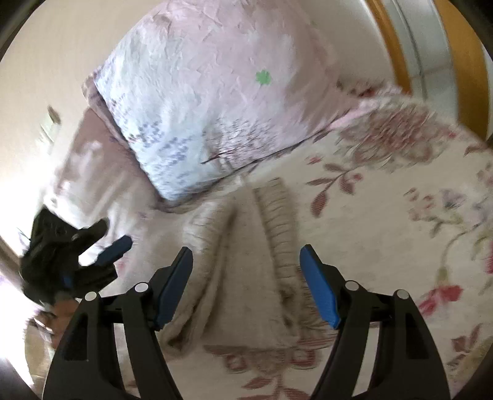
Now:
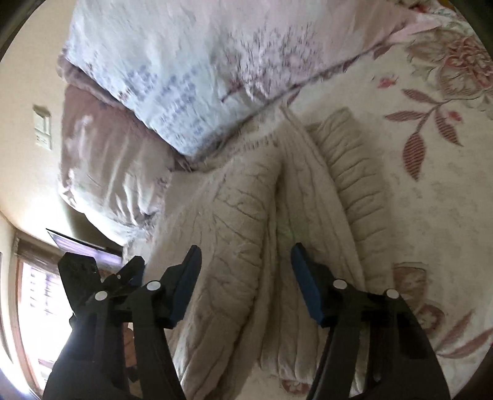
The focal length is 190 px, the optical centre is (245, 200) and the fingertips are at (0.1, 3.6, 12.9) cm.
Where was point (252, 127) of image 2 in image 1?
[219, 187]
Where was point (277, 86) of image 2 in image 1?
[242, 159]
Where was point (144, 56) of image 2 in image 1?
[159, 115]
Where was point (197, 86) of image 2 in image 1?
[189, 149]
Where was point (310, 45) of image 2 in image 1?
[268, 133]
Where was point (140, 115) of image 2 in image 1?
[140, 158]
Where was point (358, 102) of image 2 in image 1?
[292, 174]
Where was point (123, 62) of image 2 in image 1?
[142, 114]
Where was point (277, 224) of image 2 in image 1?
[227, 241]
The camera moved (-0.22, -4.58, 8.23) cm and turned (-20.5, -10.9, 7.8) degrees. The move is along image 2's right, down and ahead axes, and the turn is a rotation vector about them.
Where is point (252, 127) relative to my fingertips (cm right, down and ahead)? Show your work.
In image 1: (219, 187)
Lens distortion: too large to triangulate
Estimated depth ≈ 24.0 cm
Right of the camera ≈ 0.9 cm
Down from the camera ≈ -9.6 cm
From the fingertips = (right, down, depth) − fingertips = (0.9, -9.6, 24.0) − (0.1, 3.6, 12.9) = (0.8, -13.2, 11.1) cm
Between the fingers? no
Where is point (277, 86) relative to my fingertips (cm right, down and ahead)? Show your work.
In image 1: (242, 159)
Lens distortion: too large to triangulate
Estimated depth ≈ 19.1 cm
Right of the camera ≈ 3.7 cm
Down from the camera ≈ -13.4 cm
From the fingertips = (right, down, depth) − fingertips = (3.7, -13.4, 19.1) − (0.1, 3.6, 12.9) = (3.6, -17.0, 6.2) cm
Between the fingers? no
